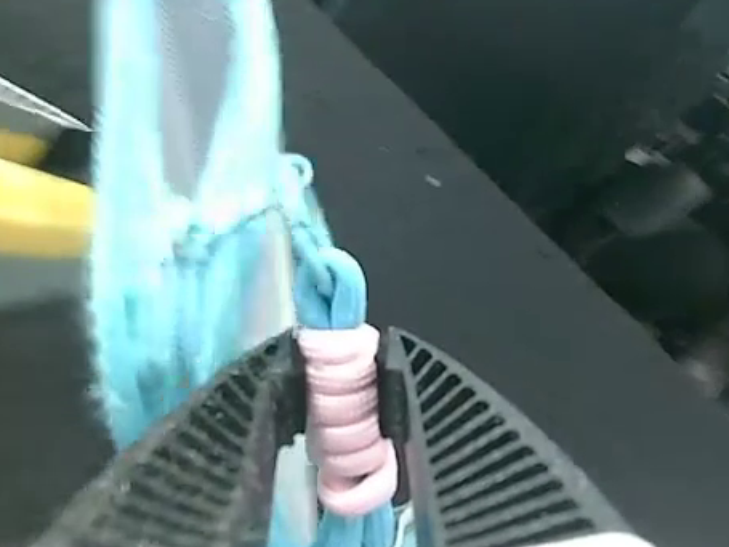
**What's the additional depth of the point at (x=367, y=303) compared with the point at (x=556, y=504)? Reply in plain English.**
In this image, the point at (x=367, y=303) is behind the point at (x=556, y=504) by roughly 0.294 m.

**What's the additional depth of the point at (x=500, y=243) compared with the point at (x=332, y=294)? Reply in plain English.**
In this image, the point at (x=500, y=243) is behind the point at (x=332, y=294) by roughly 0.326 m.

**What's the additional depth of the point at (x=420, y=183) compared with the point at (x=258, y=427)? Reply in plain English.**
In this image, the point at (x=420, y=183) is behind the point at (x=258, y=427) by roughly 0.359 m.

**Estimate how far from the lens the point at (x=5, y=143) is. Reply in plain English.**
From the viewpoint of this photo, the point at (x=5, y=143) is 0.188 m away.

